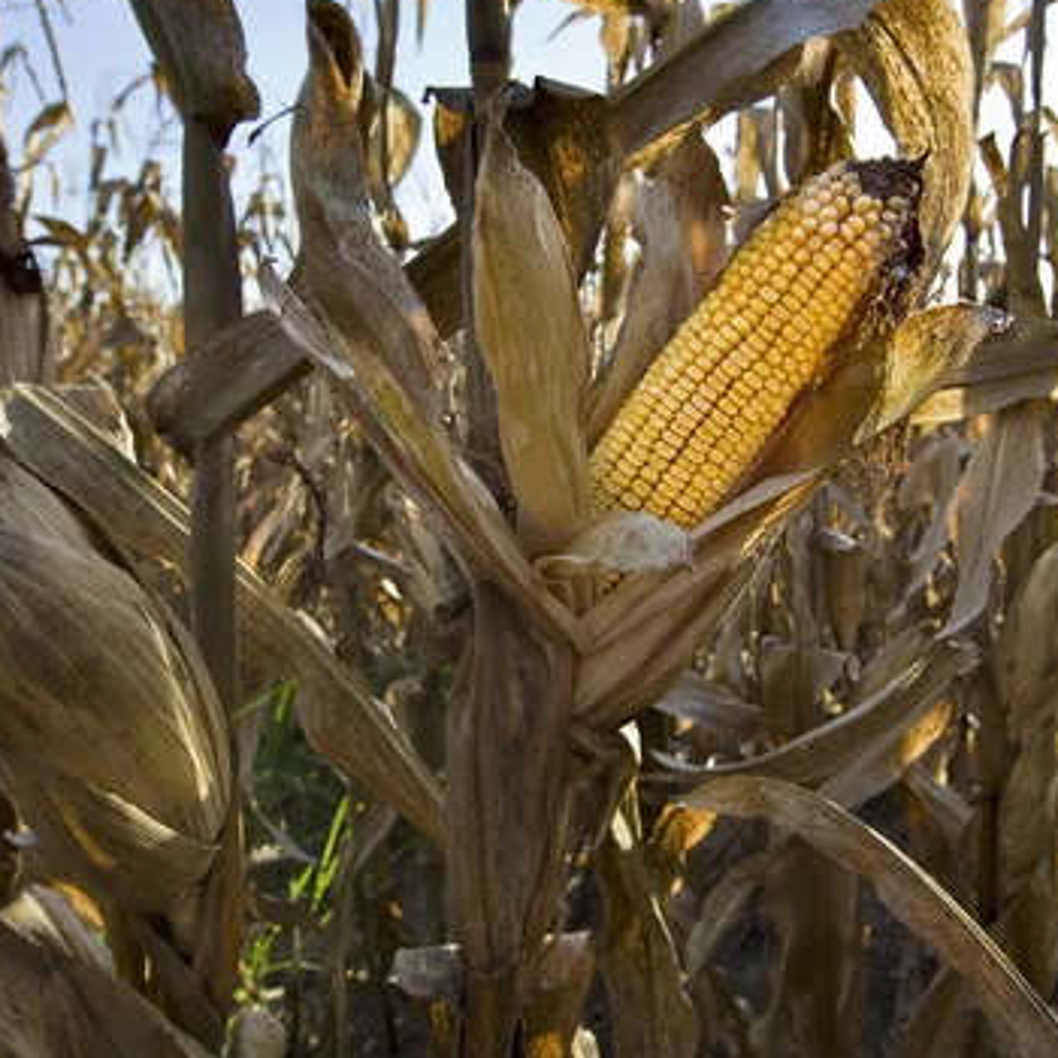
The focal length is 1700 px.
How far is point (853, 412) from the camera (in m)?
0.686
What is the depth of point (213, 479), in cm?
72.2
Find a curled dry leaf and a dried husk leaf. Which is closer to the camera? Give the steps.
Curled dry leaf: at (382, 327), depth ≈ 65.8 cm
Dried husk leaf: at (636, 143), depth ≈ 72.7 cm
Compare the depths: 65.8 < 72.7
Answer: curled dry leaf
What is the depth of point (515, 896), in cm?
68.6
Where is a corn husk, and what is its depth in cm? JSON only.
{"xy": [74, 687], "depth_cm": 66.6}
